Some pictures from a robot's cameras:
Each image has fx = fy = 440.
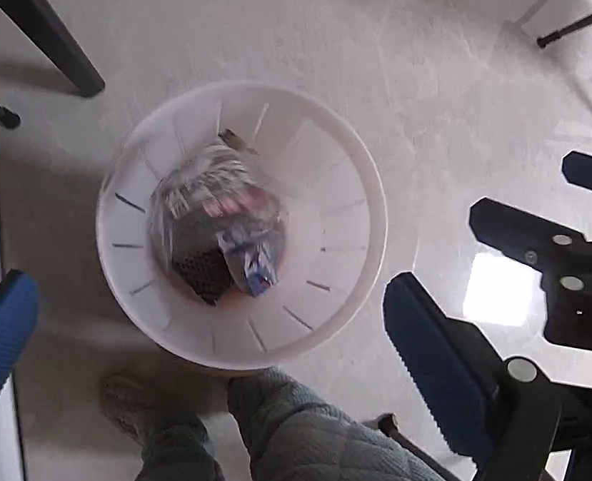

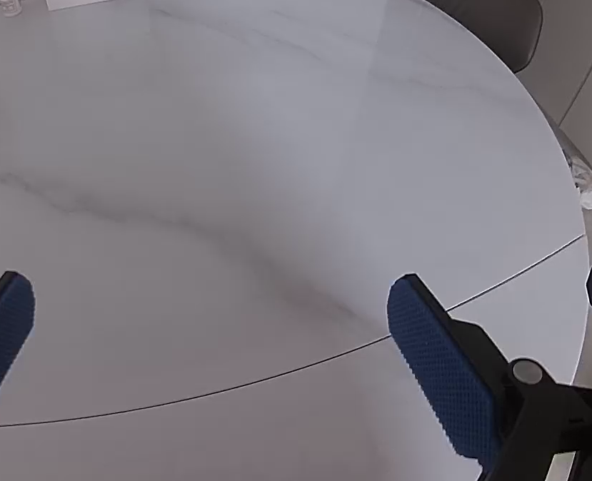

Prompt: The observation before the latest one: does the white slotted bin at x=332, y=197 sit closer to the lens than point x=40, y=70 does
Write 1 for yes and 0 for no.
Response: 1

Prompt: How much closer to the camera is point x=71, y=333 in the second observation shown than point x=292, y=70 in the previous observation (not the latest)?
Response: 57.2 centimetres

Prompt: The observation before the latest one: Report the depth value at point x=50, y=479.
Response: around 80.7 centimetres

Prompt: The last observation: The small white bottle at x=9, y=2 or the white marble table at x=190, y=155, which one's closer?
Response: the white marble table

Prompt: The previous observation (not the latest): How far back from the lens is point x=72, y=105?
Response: around 82.2 centimetres

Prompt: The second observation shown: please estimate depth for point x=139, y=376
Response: around 35.9 centimetres

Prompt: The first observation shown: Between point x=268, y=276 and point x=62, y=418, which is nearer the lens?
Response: point x=268, y=276

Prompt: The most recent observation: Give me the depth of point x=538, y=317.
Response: around 45.5 centimetres

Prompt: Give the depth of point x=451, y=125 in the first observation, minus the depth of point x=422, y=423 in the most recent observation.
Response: 65.6 centimetres

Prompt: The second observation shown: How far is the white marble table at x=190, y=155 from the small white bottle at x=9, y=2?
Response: around 52.1 centimetres

